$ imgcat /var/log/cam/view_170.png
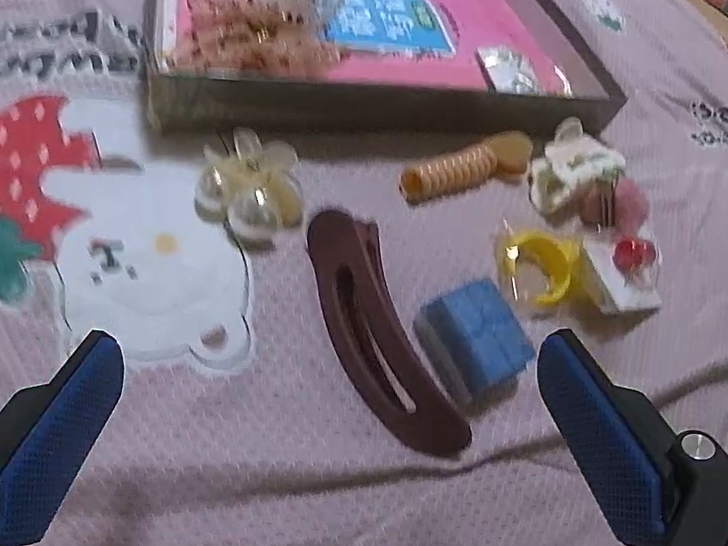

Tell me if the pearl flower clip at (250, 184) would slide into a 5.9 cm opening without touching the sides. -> yes
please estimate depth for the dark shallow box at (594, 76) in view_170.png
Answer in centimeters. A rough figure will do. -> The camera's distance to the dark shallow box at (594, 76) in view_170.png comes out to 33 cm.
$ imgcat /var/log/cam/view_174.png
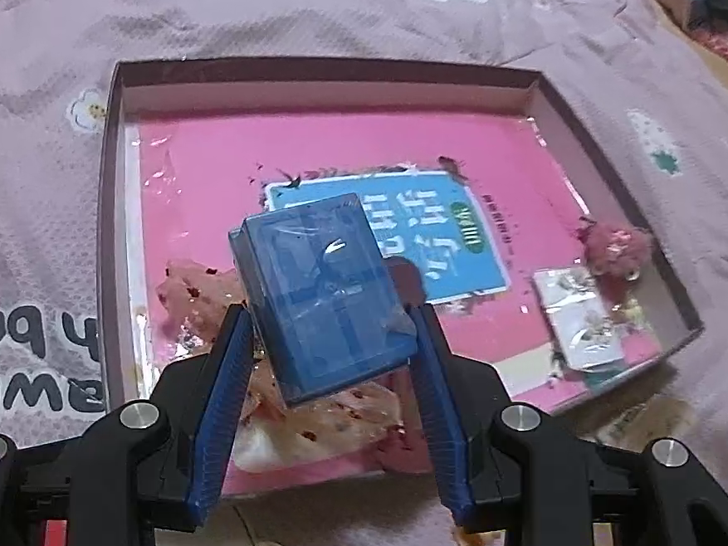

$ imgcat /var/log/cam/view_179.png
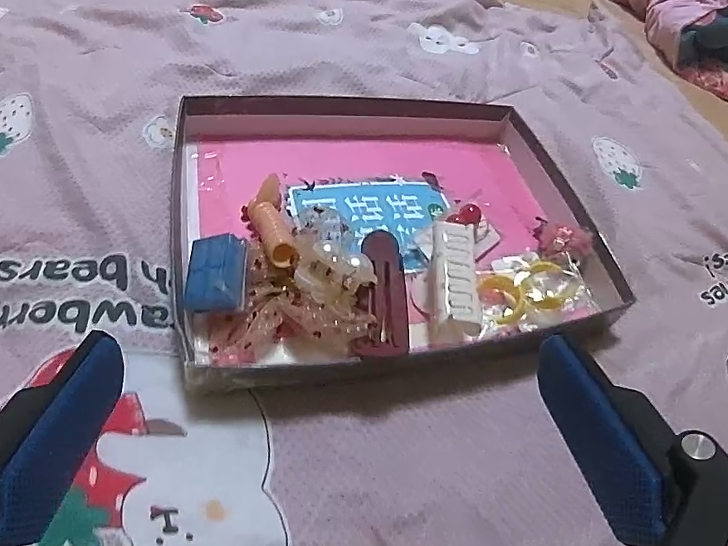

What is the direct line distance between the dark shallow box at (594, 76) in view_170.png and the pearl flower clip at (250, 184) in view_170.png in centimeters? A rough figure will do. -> The Euclidean distance from the dark shallow box at (594, 76) in view_170.png to the pearl flower clip at (250, 184) in view_170.png measures 27 cm.
